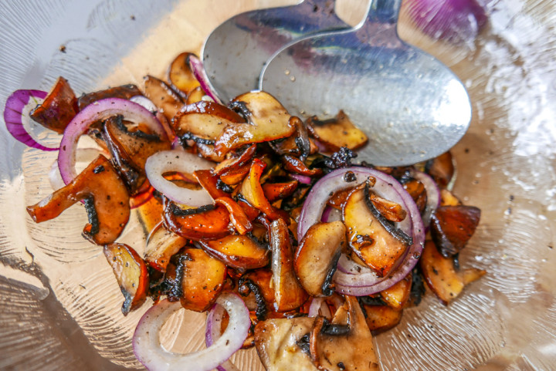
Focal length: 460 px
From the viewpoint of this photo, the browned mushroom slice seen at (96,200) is 6 inches away.
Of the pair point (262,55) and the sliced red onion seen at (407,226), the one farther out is point (262,55).
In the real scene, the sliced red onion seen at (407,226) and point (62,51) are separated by 6 inches, point to point.
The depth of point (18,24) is 7 inches.
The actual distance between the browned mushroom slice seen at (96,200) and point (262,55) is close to 4 inches.
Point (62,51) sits 8 inches from the camera.
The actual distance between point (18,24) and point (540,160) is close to 9 inches.
